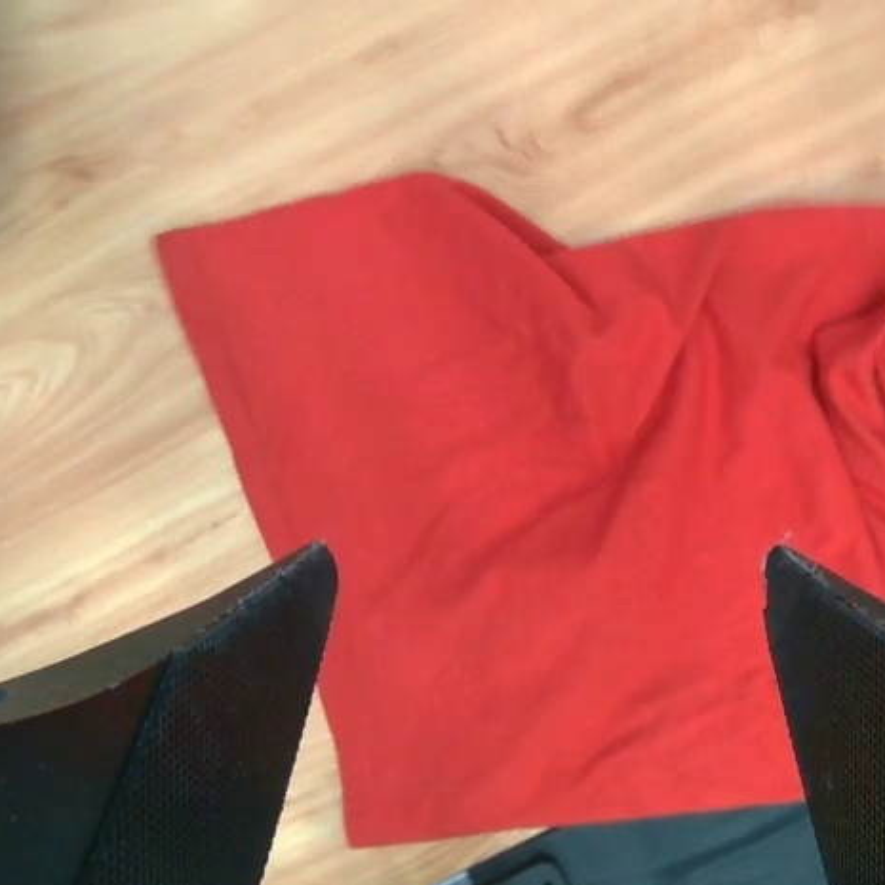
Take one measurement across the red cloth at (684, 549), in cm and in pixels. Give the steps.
Physical span ≈ 33.6 cm
Edge pixels: (653, 233), (711, 807)
Span in the image = √((711 − 653)² + (807 − 233)²) = 577 px
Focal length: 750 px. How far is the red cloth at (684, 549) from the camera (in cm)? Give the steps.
Depth = focal length × physical span / span in the image = 750 × 33.6 / 577 = 43.7 cm
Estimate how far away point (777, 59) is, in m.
0.41
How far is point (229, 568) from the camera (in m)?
0.43
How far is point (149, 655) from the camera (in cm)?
8.8
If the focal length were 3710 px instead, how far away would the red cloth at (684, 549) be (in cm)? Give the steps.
Depth = focal length × physical span / span in the image = 3710 × 33.6 / 577 = 216.0 cm
